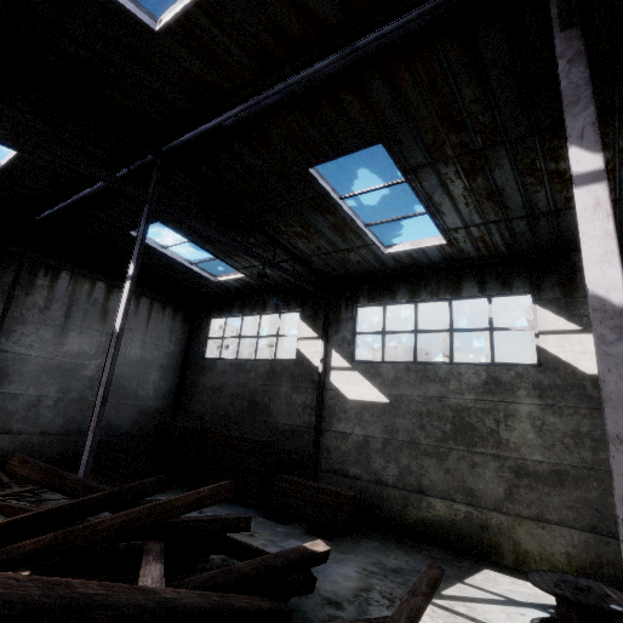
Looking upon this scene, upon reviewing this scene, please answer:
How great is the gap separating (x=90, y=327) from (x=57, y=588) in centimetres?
1553

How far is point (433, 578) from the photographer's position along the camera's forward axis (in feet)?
19.7

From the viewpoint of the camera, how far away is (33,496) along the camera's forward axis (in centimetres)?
1036

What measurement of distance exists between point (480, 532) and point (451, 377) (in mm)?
3878

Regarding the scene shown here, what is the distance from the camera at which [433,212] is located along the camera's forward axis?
10.1 metres

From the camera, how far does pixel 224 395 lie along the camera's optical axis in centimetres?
1689

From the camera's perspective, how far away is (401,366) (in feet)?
42.0

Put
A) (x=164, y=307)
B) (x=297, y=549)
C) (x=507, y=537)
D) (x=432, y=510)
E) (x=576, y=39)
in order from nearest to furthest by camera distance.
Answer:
(x=576, y=39)
(x=297, y=549)
(x=507, y=537)
(x=432, y=510)
(x=164, y=307)

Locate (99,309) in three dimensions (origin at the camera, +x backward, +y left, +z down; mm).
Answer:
(-15561, 8836, -99)

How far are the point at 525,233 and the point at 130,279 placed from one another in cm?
986

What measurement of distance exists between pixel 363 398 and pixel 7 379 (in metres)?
12.2

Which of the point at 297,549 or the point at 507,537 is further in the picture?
the point at 507,537

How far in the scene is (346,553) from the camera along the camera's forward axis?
31.4ft

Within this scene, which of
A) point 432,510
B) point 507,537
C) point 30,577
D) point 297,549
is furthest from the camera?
point 432,510

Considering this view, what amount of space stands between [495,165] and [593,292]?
5723 millimetres

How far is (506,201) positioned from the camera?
9.30 m

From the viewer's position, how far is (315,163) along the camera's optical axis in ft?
29.0

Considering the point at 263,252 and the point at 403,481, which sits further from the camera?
the point at 263,252

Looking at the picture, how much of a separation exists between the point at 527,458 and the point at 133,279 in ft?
34.3

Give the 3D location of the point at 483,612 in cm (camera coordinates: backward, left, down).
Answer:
(-754, -299, 530)

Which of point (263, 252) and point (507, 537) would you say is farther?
point (263, 252)

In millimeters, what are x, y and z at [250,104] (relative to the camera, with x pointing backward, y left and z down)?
(-7314, 1227, -4094)

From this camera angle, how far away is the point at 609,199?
11.8 ft
